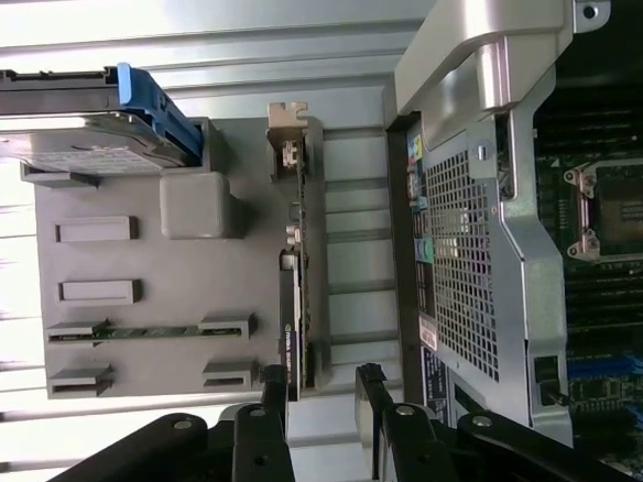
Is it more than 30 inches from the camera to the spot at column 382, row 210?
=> no
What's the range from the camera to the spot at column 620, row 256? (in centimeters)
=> ~32.7 centimeters
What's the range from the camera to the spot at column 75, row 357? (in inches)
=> ~12.5 inches
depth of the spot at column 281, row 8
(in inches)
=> ~13.0 inches
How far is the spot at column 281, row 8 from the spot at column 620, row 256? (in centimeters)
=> ~31.7 centimeters
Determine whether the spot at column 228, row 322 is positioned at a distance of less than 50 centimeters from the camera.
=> yes
